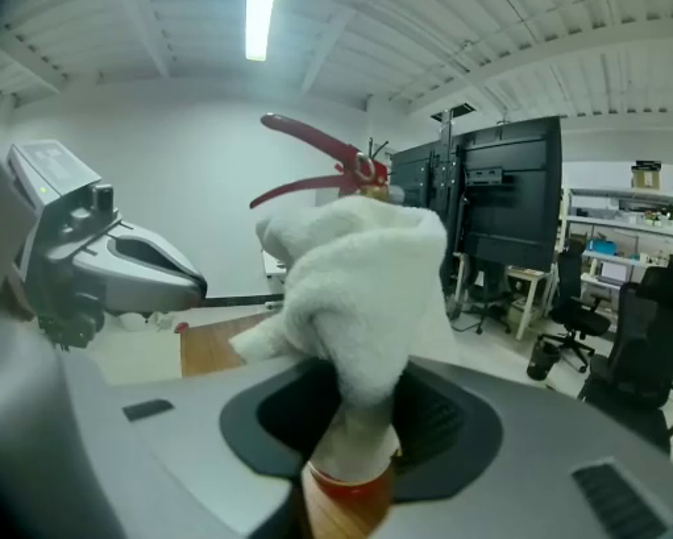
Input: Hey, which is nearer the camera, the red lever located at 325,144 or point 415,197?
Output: red lever located at 325,144
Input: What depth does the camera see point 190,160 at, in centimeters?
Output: 179.7
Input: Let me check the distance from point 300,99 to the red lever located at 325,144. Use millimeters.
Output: 2817
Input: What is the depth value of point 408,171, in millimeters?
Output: 1230
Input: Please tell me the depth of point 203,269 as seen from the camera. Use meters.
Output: 2.171
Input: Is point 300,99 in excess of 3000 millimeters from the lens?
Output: No
